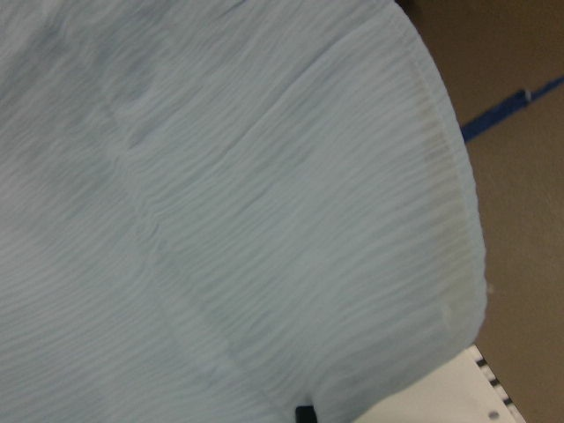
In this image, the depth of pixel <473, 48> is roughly 22.4 cm.
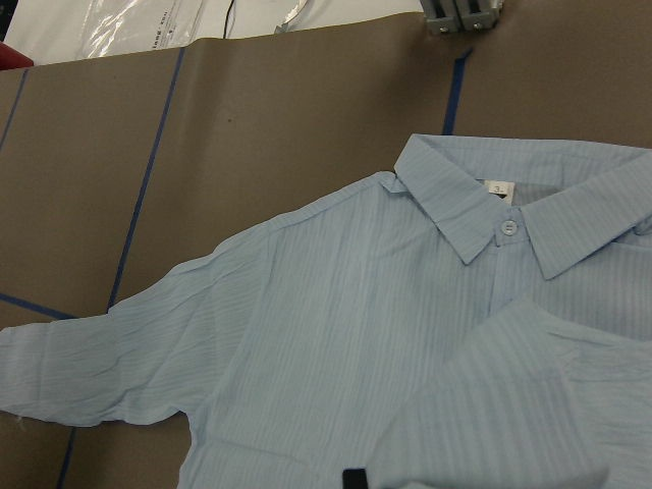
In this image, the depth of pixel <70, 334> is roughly 61.6 cm.
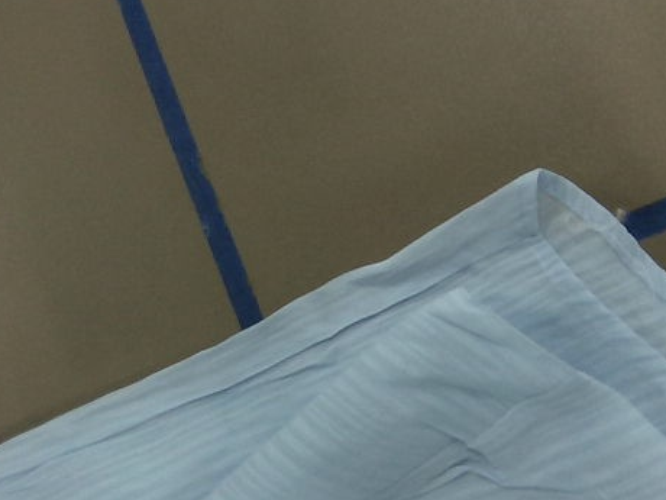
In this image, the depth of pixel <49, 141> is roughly 28.3 cm.
